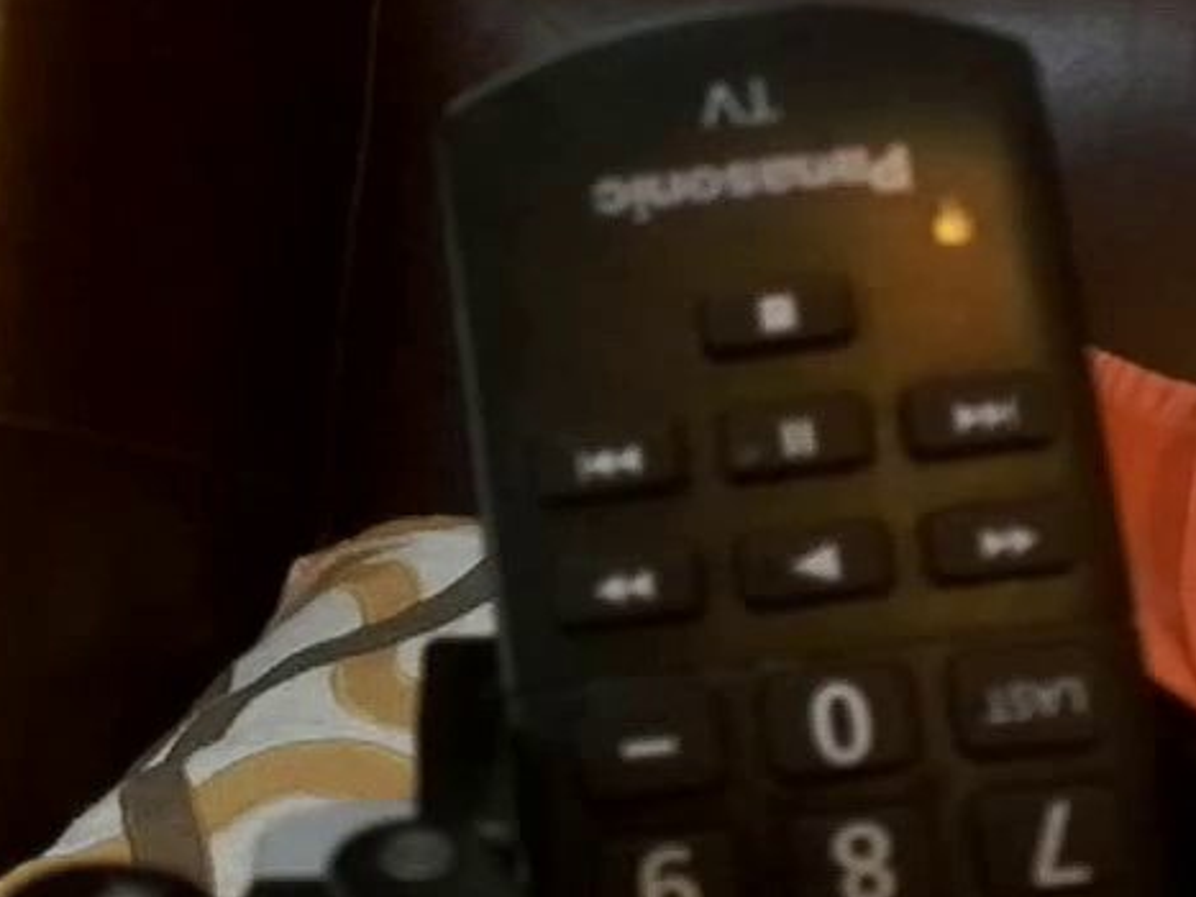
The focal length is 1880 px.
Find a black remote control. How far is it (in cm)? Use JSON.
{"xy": [820, 670], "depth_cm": 13.8}
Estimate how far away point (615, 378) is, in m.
0.14
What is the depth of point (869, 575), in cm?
13.9
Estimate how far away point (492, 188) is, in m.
0.15
